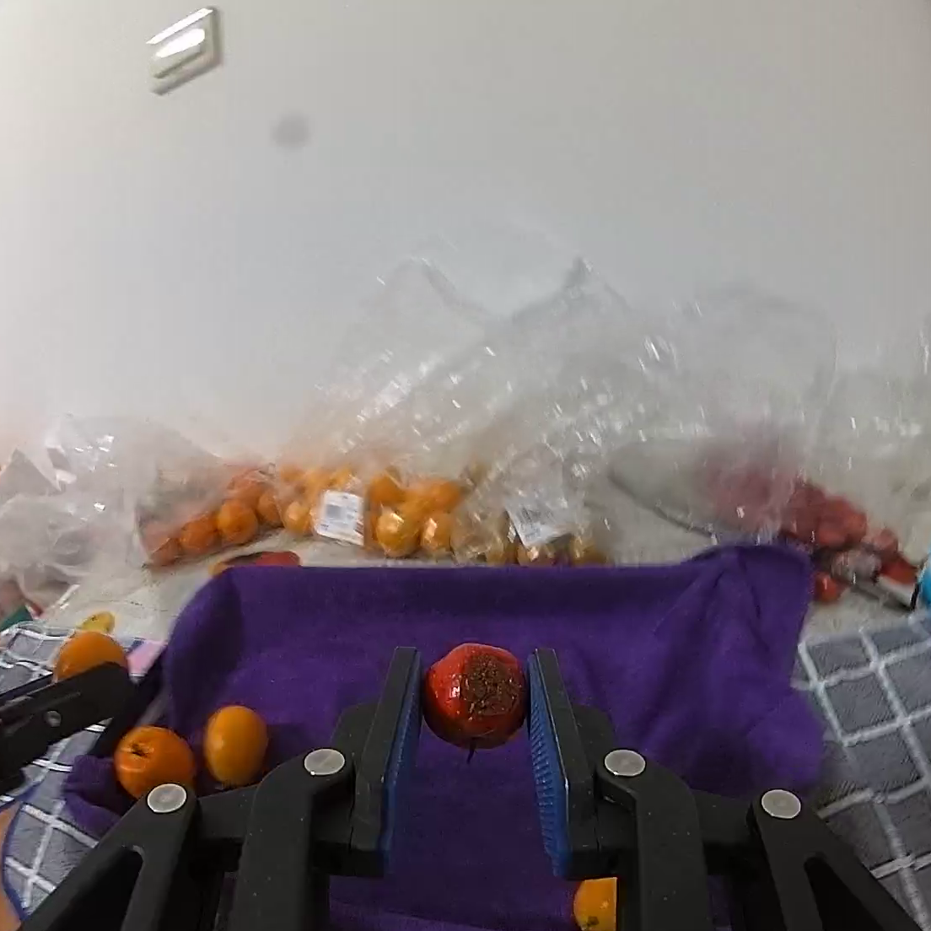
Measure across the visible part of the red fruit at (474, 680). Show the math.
True span ≈ 2.3 cm
Endpoints: (474, 643), (474, 748)
Span in the image = 748 − 643 = 105 px
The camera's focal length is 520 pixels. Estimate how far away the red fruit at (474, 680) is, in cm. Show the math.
Depth = focal length × true span / span in the image = 520 × 2.3 / 105 = 11.4 cm
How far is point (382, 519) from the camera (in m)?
0.385
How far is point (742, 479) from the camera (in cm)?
28.7
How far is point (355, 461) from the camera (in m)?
0.410
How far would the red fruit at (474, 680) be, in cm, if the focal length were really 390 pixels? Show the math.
Depth = focal length × true span / span in the image = 390 × 2.3 / 105 = 8.5 cm
